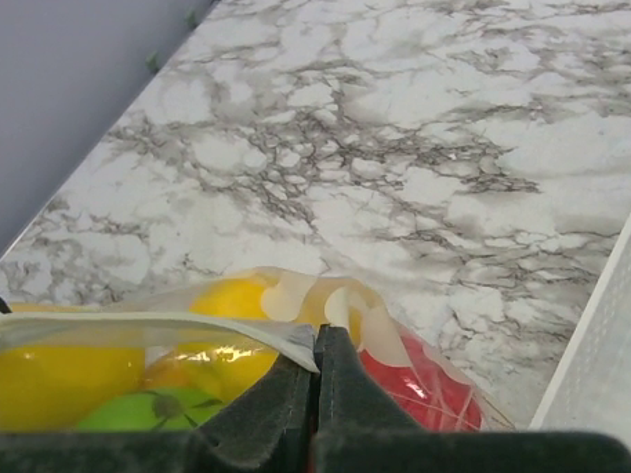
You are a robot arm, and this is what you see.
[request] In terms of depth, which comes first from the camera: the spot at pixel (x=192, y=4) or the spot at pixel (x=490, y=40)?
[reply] the spot at pixel (x=490, y=40)
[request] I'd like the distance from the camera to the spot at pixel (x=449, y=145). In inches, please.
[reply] 20.5 inches
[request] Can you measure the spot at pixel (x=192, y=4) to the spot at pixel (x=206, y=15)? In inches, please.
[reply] 2.3 inches
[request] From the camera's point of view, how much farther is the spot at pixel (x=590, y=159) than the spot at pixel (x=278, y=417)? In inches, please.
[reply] 14.7 inches
